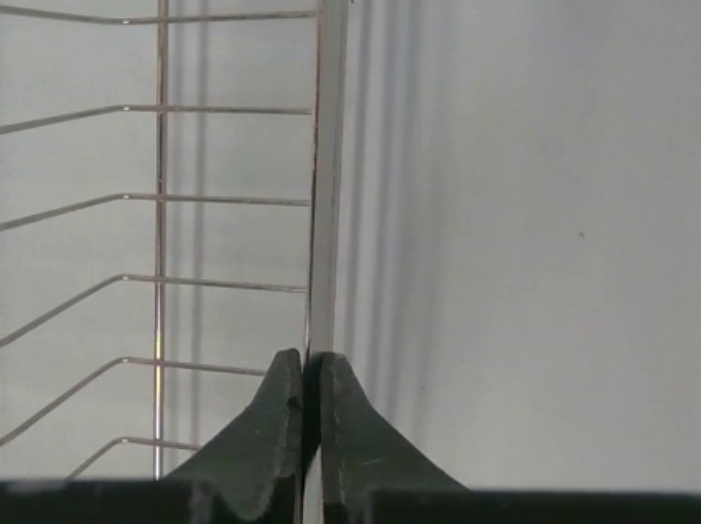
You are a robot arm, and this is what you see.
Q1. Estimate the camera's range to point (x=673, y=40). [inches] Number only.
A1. 8.3

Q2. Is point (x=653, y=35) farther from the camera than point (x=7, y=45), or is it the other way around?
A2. point (x=7, y=45)

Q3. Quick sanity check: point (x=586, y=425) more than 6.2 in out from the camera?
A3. yes

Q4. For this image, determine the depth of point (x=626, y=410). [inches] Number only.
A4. 8.6

